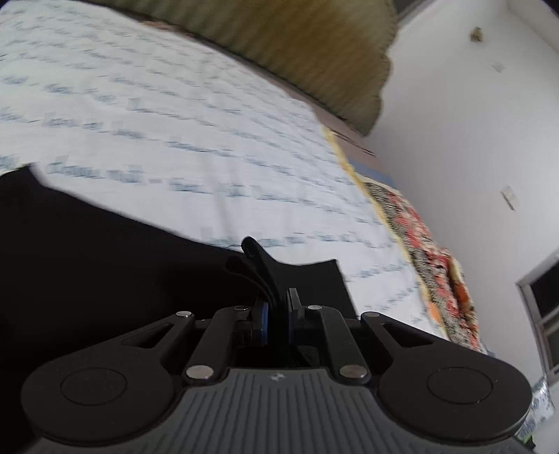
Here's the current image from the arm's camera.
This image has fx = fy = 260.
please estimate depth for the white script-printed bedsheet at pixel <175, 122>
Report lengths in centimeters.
29.8
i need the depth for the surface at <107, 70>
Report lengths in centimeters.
25.9
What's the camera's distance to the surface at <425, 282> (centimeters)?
72.2
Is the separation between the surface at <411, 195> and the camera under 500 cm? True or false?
True.
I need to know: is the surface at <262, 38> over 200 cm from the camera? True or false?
False.
